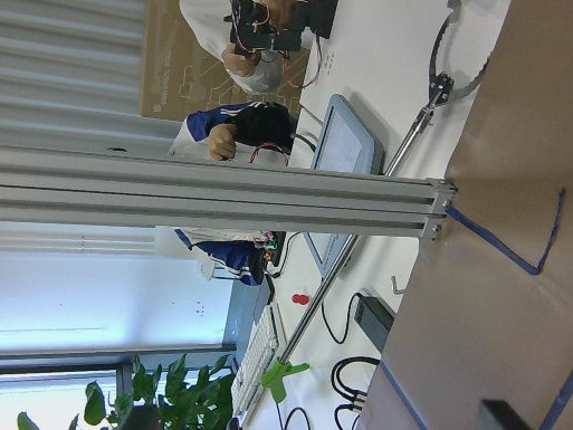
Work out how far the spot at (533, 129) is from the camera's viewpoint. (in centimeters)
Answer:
48 centimetres
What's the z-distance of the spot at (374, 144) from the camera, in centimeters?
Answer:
83 centimetres
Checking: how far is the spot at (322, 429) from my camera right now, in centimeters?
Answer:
102 centimetres
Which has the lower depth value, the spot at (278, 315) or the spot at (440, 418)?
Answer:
the spot at (440, 418)
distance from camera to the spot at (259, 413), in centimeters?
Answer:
138 centimetres
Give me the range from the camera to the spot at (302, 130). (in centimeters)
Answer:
121 centimetres
